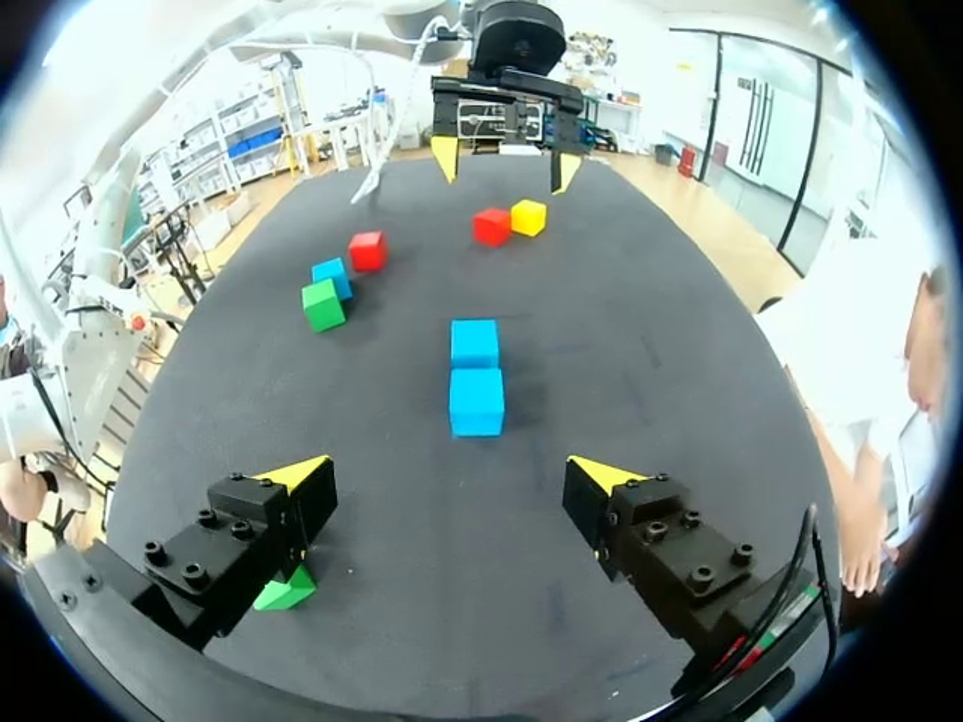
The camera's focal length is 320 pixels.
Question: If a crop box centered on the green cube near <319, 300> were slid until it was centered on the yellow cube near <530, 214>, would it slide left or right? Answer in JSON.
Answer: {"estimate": "right"}

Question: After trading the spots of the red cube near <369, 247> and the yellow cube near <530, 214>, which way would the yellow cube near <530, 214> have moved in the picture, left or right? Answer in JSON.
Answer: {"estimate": "left"}

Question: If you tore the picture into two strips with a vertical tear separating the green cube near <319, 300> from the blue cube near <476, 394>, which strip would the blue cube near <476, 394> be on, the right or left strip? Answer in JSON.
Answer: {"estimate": "right"}

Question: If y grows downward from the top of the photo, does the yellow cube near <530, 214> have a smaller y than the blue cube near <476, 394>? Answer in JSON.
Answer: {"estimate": "yes"}

